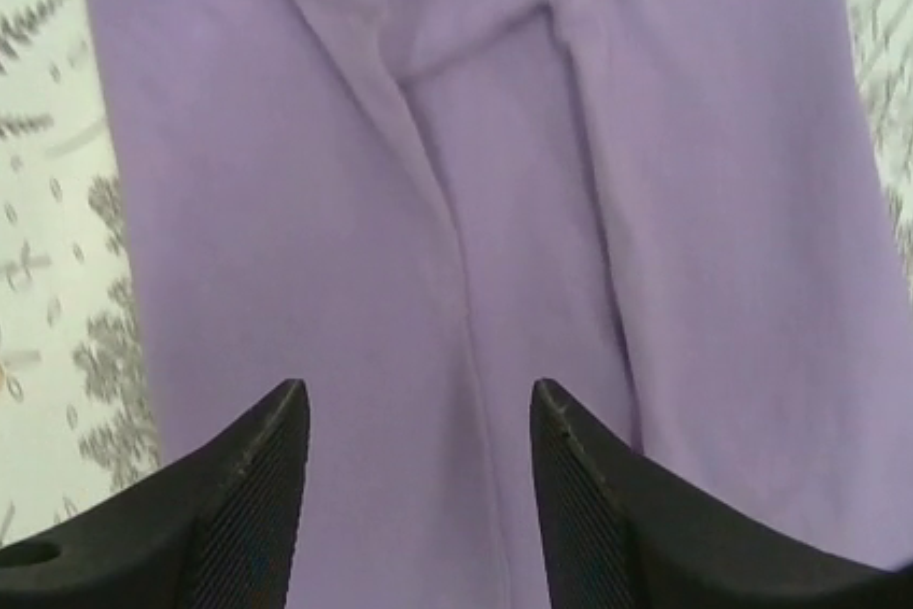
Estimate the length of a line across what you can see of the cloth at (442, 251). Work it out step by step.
True size ≈ 23.7 cm
Edge pixels: (141, 323), (870, 150)
Size in pixels = √((870 - 141)² + (323 - 150)²) = 749 px
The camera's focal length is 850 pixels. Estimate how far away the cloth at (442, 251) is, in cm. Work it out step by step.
Depth = focal length · true size / size in pixels = 850 · 23.7 / 749 = 26.9 cm
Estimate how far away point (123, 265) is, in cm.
26.1
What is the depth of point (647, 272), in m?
0.26
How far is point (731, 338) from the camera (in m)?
0.26
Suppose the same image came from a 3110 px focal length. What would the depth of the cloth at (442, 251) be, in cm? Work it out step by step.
Depth = focal length · true size / size in pixels = 3110 · 23.7 / 749 = 98.4 cm
